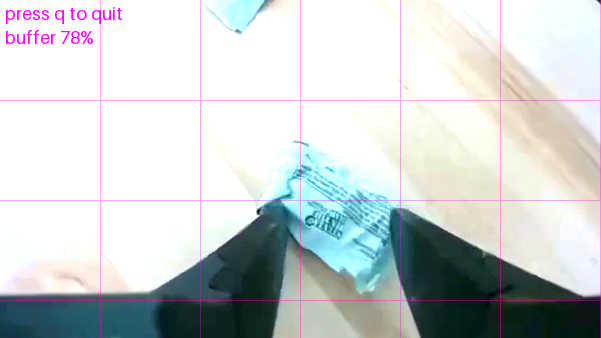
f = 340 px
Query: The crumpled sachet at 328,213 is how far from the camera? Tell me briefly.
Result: It's roughly 10.4 centimetres from the lens.
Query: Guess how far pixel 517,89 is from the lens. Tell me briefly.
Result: That's 13.7 centimetres.
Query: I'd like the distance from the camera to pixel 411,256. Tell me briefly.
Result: Roughly 8.9 centimetres from the viewpoint.
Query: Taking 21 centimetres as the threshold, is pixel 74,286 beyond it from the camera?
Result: no
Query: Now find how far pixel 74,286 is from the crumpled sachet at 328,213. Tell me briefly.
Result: Looks like 7.5 centimetres.
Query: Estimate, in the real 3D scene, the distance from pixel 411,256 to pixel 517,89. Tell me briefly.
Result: I'd say 9.5 centimetres.
